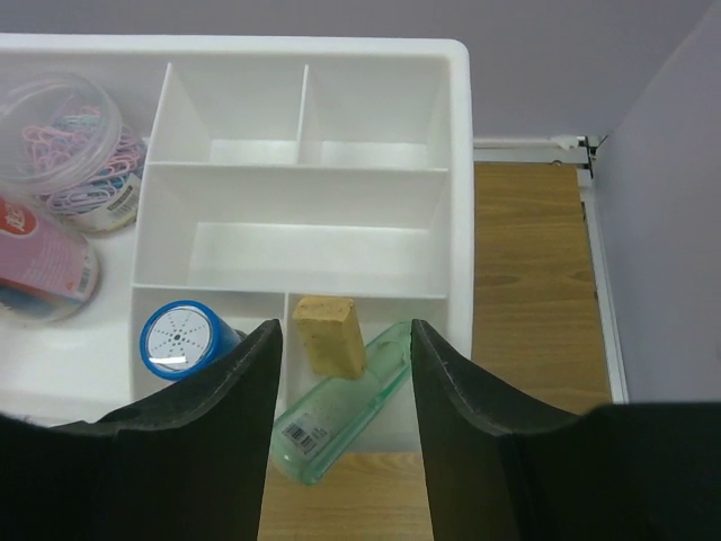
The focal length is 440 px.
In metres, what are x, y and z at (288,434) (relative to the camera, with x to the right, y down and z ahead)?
(-0.027, 0.059, 0.162)

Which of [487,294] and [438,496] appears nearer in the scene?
[438,496]

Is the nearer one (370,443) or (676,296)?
(370,443)

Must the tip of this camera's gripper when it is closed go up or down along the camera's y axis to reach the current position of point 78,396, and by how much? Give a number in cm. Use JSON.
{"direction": "down", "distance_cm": 3.8}

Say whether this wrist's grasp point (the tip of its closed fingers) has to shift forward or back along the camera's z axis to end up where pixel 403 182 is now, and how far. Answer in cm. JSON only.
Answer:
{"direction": "forward", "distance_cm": 4.6}

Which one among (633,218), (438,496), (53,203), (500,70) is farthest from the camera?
(633,218)

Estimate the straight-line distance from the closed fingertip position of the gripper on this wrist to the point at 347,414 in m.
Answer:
0.040

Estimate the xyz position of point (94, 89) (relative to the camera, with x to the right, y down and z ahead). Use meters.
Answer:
(-0.126, -0.086, 0.204)

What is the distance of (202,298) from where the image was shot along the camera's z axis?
7.20 inches

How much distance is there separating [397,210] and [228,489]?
0.498 feet

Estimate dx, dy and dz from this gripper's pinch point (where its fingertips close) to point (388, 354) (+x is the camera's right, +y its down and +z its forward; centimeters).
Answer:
(1.7, 1.5, 4.0)

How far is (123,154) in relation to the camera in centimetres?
21.1

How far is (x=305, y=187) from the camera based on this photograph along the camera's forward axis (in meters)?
0.203

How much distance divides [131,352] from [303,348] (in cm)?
6.9

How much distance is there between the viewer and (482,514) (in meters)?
0.066

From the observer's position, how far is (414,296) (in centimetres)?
17.5

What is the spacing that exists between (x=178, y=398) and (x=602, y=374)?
1.339ft

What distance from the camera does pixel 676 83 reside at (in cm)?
37.2

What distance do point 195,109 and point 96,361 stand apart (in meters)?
0.134

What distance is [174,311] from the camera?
0.151 meters

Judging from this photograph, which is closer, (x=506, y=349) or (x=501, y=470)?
(x=501, y=470)

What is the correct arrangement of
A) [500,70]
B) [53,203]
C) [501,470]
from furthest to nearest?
[500,70] → [53,203] → [501,470]

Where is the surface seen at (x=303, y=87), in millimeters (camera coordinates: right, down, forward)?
(-27, -82, 196)

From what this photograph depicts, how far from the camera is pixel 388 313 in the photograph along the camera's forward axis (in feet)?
0.632

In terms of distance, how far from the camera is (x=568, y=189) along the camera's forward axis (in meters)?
0.459

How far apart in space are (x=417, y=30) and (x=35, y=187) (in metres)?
0.305

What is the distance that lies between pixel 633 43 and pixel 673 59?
0.135 ft
